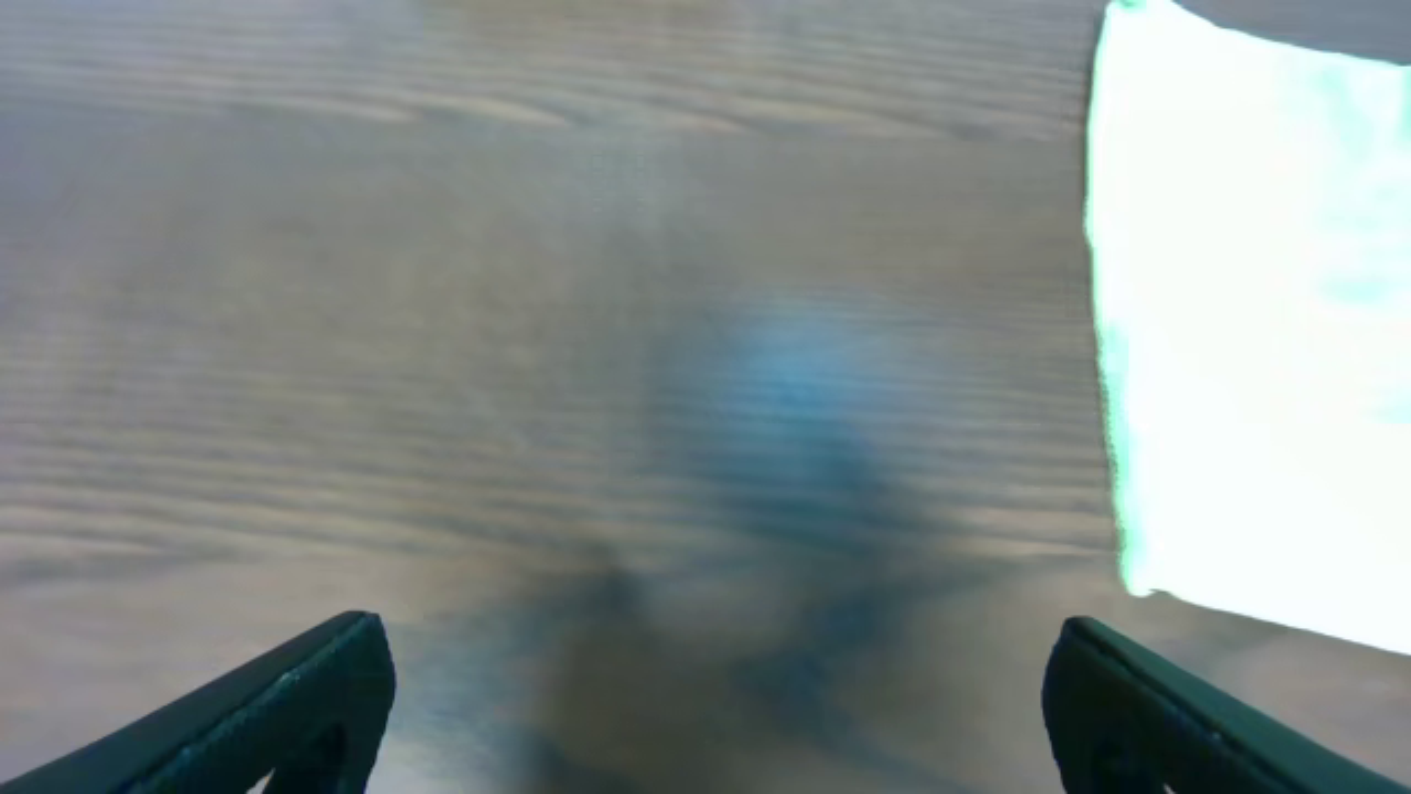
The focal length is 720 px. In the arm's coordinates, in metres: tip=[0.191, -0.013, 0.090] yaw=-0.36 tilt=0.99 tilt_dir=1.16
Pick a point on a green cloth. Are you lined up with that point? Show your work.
Green cloth: at (1246, 129)
Where the gripper would land, going straight down: (674, 729)
Gap right in the image ≈ 0.247 m
Gap up in the image ≈ 0.246 m
Image right, in the arm's axes = (cos(yaw), sin(yaw)) = (cos(-0.36), sin(-0.36)) = (0.936, -0.352)
Image up, in the arm's axes = (-sin(yaw), cos(yaw)) = (0.352, 0.936)
Move = gap right · image right + gap up · image up = 0.247 · (0.936, -0.352) + 0.246 · (0.352, 0.936) = (0.318, 0.143) m
Target = tip + move = (0.191, -0.013) + (0.318, 0.143) = (0.509, 0.130) m
Length of the move = √(0.318² + 0.143²) = 0.349 m
Lined up (within 0.02 m)? 0.349 ≥ 0.02, so no
